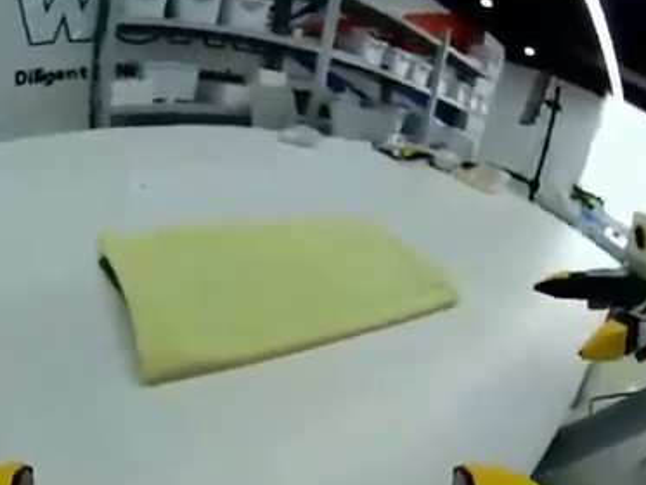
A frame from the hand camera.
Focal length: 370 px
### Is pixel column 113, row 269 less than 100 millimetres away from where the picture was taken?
nope

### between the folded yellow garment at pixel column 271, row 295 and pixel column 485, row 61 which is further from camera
pixel column 485, row 61

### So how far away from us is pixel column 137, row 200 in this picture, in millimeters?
~465 millimetres

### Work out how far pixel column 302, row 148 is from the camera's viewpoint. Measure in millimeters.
~1094 millimetres

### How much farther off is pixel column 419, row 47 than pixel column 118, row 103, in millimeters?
~1884 millimetres

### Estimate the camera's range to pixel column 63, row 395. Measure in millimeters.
~171 millimetres

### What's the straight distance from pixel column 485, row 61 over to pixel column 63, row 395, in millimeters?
~5469 millimetres

